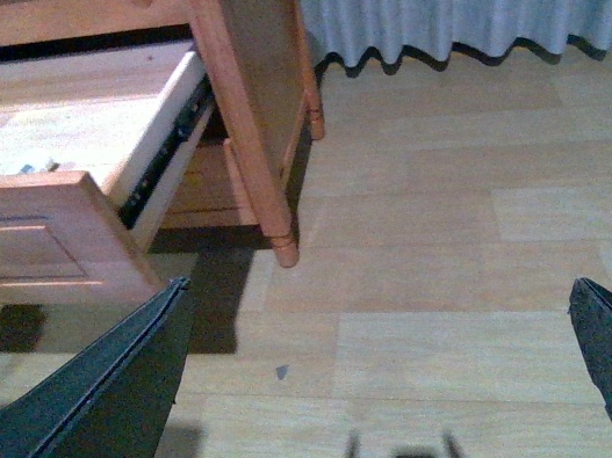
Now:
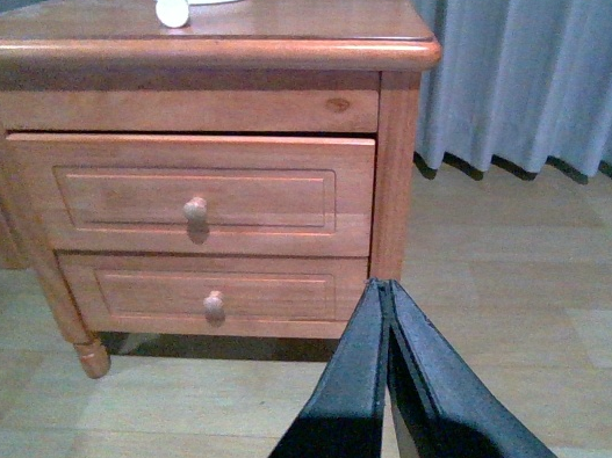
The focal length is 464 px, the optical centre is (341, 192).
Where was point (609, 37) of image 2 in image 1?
out of view
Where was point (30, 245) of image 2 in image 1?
hidden
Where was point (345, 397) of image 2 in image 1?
on the gripper
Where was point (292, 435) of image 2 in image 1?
on the gripper
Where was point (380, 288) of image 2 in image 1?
on the gripper
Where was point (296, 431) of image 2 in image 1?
on the gripper
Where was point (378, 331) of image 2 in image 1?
on the gripper
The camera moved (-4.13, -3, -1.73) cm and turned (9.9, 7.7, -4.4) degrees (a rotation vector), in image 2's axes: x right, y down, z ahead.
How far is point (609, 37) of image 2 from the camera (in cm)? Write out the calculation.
Match in image 1: out of view, so can't triangulate
Depth ≈ 103.0 cm
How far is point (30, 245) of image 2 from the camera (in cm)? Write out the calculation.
Match in image 1: hidden, so can't triangulate
Depth ≈ 56.1 cm
